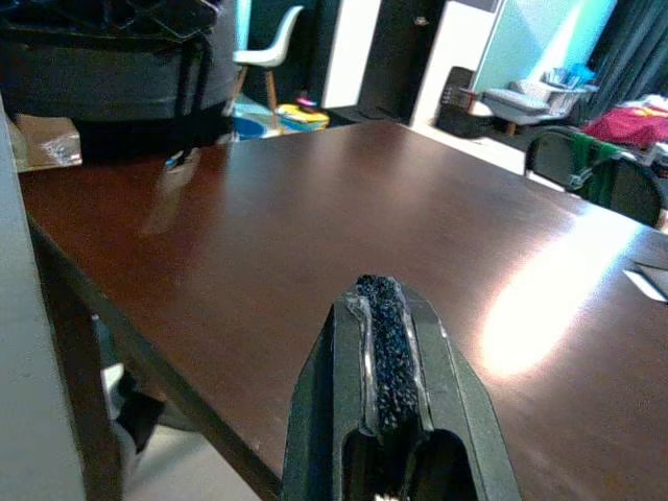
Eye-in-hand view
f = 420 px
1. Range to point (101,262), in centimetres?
29.7
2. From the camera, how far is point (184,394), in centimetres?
23.3
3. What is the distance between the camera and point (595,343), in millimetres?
340
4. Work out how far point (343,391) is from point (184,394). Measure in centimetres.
19.3
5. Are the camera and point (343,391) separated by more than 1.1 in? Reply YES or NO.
YES
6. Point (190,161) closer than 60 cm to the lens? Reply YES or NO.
YES
